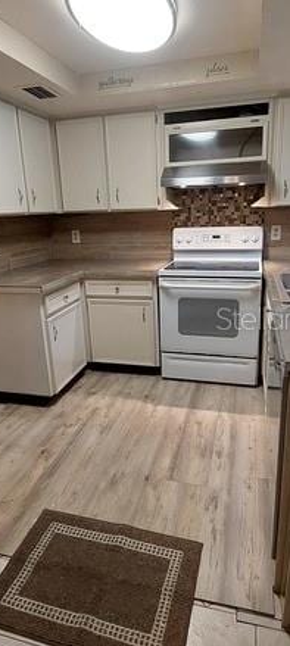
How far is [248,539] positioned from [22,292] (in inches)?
70.7

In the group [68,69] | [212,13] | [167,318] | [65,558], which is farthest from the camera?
[167,318]

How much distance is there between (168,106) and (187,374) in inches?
77.1

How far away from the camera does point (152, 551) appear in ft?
5.04

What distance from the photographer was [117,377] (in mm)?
3116

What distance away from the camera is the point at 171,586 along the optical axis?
1.40 meters

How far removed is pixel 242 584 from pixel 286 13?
217 centimetres

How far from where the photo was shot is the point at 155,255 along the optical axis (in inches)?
132

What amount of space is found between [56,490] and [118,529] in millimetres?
402

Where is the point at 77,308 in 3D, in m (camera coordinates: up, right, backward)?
(0.11, -0.51, -2.93)

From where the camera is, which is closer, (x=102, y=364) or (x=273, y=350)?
(x=273, y=350)

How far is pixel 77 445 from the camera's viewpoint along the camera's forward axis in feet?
7.34

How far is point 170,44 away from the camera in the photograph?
83.0 inches

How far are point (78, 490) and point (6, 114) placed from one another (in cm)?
232

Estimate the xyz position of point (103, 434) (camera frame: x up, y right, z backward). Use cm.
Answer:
(-67, -25, -233)

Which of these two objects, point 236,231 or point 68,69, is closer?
point 68,69

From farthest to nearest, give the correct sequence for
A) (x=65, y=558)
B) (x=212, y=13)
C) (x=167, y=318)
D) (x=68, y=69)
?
(x=167, y=318) > (x=68, y=69) > (x=212, y=13) > (x=65, y=558)

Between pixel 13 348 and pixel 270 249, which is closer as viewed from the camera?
pixel 13 348

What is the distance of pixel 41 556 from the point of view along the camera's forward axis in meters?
1.52

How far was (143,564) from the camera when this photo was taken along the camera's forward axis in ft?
4.87

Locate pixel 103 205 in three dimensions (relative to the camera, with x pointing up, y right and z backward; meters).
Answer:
(0.94, -0.33, -3.07)

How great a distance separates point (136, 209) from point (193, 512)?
2.17m

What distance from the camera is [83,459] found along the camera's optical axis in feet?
6.90
